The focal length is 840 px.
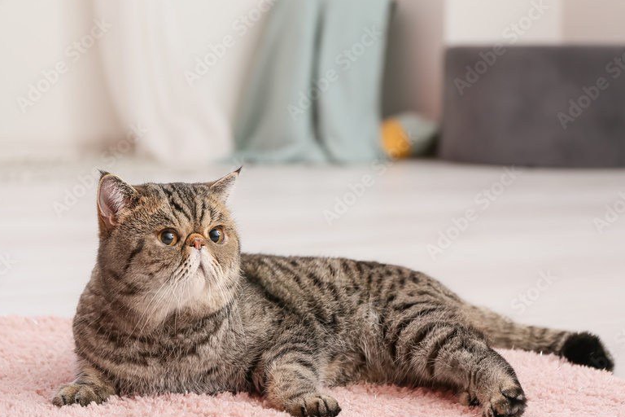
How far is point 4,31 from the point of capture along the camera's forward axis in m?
4.36

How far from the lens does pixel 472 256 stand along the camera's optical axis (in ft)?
7.98

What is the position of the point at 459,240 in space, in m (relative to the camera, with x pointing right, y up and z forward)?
(0.46, -0.10, 2.64)

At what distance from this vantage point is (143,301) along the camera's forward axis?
122cm

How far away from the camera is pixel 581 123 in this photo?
14.2ft

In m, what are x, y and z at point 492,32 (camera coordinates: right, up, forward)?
(1.05, 1.03, 4.98)

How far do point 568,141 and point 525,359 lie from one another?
3088 millimetres

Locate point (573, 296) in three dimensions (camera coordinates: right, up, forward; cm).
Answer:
(61, -21, 202)

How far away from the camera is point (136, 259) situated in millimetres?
1204

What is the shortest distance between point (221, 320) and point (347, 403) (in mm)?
232

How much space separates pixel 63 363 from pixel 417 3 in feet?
13.2

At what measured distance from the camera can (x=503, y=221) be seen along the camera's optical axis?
117 inches

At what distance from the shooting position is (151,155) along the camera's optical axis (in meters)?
4.46

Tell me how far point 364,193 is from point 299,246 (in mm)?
1120

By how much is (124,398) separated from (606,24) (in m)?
4.14

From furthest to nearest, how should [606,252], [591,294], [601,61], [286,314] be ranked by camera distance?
[601,61], [606,252], [591,294], [286,314]

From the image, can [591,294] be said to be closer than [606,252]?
Yes

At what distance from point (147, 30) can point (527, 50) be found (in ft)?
6.41

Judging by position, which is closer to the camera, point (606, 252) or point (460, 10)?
point (606, 252)

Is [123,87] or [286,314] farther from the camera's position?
[123,87]

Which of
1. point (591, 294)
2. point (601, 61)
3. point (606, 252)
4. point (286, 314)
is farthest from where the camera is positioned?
point (601, 61)

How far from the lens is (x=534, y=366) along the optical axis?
1455mm

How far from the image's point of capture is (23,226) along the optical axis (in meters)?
2.78
